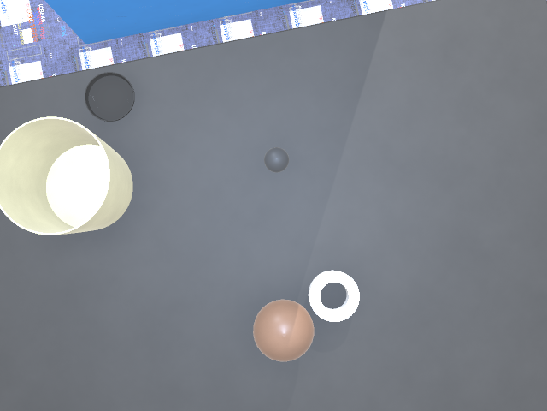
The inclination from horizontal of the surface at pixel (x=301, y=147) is 0 deg.
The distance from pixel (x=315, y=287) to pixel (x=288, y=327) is 68 mm.
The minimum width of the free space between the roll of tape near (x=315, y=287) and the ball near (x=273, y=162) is 125 mm.
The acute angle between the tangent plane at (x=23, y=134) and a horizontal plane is 88 deg.
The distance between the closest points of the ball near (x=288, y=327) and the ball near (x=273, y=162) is 143 mm.
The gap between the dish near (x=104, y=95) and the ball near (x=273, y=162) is 164 mm.
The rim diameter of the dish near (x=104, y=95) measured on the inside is 56 mm.
